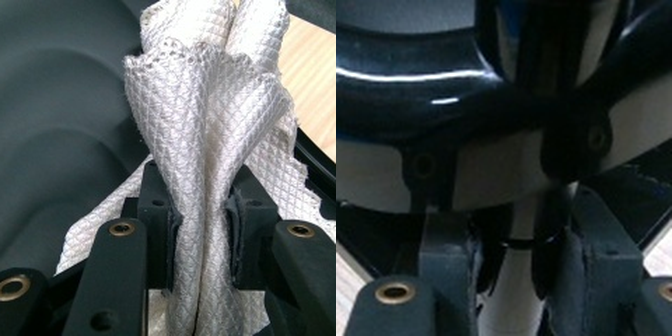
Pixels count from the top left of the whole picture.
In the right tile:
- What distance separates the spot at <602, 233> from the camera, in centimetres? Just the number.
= 8.0
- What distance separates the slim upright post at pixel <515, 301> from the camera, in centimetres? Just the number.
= 8.7
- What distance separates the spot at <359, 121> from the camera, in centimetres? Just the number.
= 5.2
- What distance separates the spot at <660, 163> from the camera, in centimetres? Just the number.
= 16.8
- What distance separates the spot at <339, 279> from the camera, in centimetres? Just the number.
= 15.3
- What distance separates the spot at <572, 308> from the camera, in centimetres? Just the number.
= 8.1
